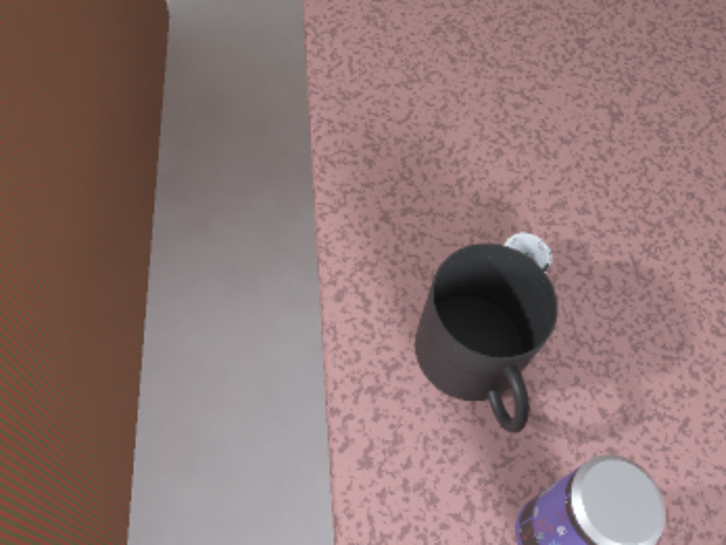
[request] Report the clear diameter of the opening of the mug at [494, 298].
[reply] 87 mm
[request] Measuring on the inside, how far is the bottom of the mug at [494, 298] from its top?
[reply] 87 mm
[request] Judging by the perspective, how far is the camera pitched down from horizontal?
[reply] 63°
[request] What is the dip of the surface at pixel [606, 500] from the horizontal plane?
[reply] 0°
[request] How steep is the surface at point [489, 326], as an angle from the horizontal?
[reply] 0°
